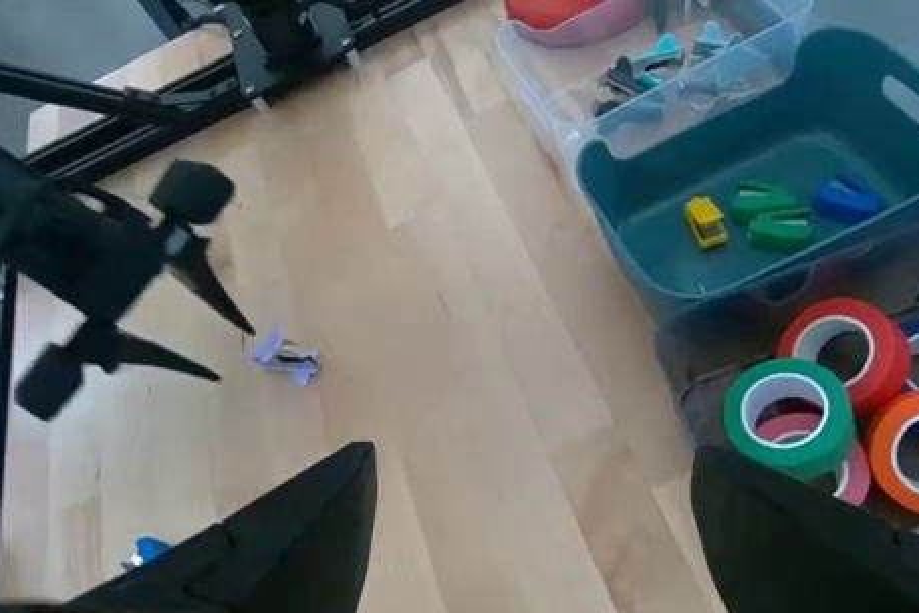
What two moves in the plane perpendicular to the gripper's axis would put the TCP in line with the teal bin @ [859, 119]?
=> Move the gripper 9.6 inches right and 2.1 inches up.
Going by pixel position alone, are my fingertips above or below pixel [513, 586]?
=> The fingertips appear above pixel [513, 586] in the image.
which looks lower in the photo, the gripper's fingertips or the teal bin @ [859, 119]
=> In the photo, the gripper's fingertips appear lower than the teal bin @ [859, 119].
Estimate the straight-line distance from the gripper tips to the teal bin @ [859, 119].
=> Around 17.6 inches to the teal bin @ [859, 119].
